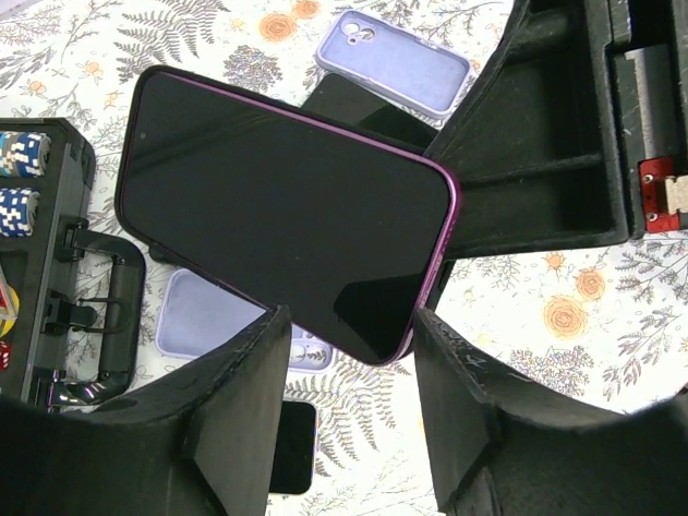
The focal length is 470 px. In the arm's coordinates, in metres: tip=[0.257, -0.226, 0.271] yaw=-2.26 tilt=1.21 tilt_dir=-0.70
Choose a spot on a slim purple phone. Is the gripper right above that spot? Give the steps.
Slim purple phone: at (300, 211)
Spot straight below the gripper: (344, 324)
Error right in the picture: about -0.016 m
Error up in the picture: about 0.039 m
Picture right, in the arm's axes = (cos(yaw), sin(yaw)) = (cos(-2.26), sin(-2.26)) = (-0.636, -0.772)
Picture up, in the arm's axes = (-sin(yaw), cos(yaw)) = (0.772, -0.636)
Move = error right * picture right + error up * picture up = -0.016 * (-0.636, -0.772) + 0.039 * (0.772, -0.636) = (0.040, -0.012) m
New position = tip + move = (0.257, -0.226) + (0.040, -0.012) = (0.297, -0.238) m
Distance to move = sqrt(0.040^2 + (-0.012)^2) = 0.042 m
Lined up (within 0.02 m)? 0.042 >= 0.02, so no
